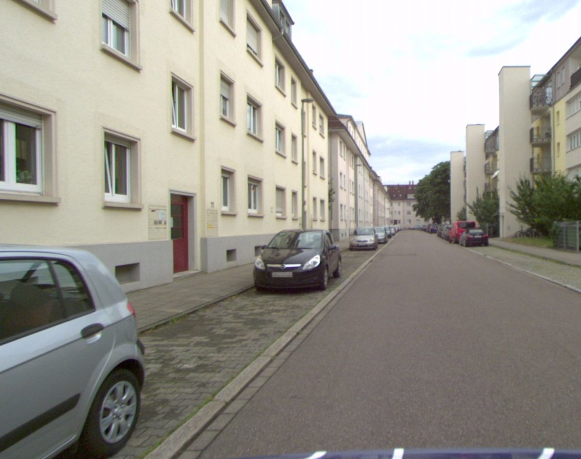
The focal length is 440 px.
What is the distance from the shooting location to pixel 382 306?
8.80m

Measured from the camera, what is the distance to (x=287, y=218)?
22.8 metres

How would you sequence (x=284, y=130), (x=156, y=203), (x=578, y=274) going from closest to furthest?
1. (x=156, y=203)
2. (x=578, y=274)
3. (x=284, y=130)

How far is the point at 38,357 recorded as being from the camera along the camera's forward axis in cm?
320

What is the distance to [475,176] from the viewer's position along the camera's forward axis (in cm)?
6078

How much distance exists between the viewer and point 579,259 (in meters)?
16.3

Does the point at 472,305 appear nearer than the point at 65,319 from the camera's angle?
No

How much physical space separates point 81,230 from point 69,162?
1.23 m

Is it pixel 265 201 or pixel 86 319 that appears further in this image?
pixel 265 201

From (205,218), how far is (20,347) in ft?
35.4

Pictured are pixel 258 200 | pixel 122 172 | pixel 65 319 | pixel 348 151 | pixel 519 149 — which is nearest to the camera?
pixel 65 319

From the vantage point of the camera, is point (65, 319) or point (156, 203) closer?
point (65, 319)

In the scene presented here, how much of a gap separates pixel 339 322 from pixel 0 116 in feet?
19.8

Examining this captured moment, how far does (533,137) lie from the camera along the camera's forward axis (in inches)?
1435

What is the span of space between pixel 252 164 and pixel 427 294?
9.87 meters

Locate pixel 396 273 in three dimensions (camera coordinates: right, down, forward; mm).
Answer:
(3574, 1483, 14363)

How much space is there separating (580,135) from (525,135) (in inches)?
296

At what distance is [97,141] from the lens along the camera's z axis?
963 cm

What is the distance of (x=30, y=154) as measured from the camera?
8514mm

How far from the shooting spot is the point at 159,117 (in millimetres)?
11685

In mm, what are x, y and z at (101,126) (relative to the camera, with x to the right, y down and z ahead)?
(-3466, -1993, 9797)

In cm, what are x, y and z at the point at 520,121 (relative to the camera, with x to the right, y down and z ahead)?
(2137, -1011, 3738)

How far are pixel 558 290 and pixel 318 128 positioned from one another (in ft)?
75.9
